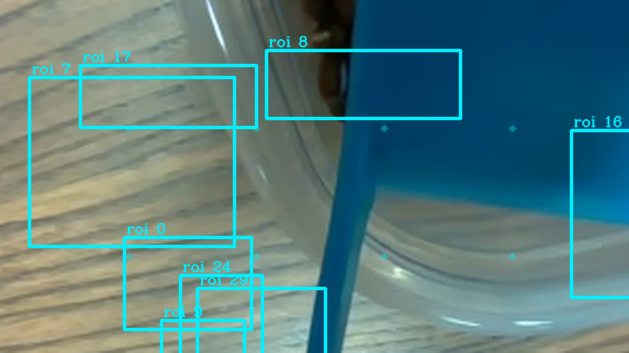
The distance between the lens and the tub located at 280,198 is 17.0 cm.
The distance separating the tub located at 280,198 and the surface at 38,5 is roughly 7.1 cm.
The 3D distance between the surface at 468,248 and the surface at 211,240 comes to 6.6 cm.
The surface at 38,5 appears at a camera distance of 15.3 cm.
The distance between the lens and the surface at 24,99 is 16.1 cm.
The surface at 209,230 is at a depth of 17.4 cm.
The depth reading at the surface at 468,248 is 17.6 cm.
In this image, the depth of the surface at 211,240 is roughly 17.5 cm.
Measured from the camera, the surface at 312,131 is 16.4 cm away.
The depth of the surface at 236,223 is 17.3 cm.
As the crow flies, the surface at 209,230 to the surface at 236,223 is 0.7 cm.
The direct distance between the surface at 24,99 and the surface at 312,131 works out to 6.8 cm.
